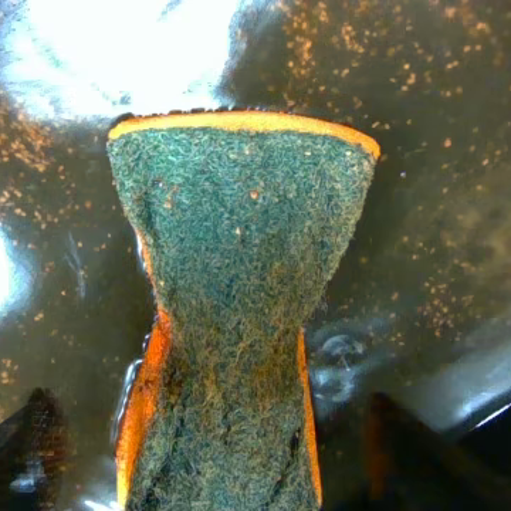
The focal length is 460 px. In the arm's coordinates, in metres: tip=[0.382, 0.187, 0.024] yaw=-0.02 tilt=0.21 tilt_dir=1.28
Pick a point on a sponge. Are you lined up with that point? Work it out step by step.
Sponge: pixel (243, 183)
Spot straight below the gripper: (209, 419)
Error right in the picture ≈ 0.006 m
Error up in the picture ≈ 0.048 m
Picture right, in the arm's axes = (cos(yaw), sin(yaw)) = (cos(-0.02), sin(-0.02)) = (1.000, -0.020)
Picture up, in the arm's axes = (-sin(yaw), cos(yaw)) = (0.020, 1.000)
Move = error right × picture right + error up × picture up = 0.006 × (1.000, -0.020) + 0.048 × (0.020, 1.000) = (0.007, 0.048) m
Goal = tip + move = (0.382, 0.187) + (0.007, 0.048) = (0.389, 0.235) m
Distance to move = √(0.007² + 0.048²) = 0.049 m
Lined up (within 0.02 m)? 0.049 ≥ 0.02, so no
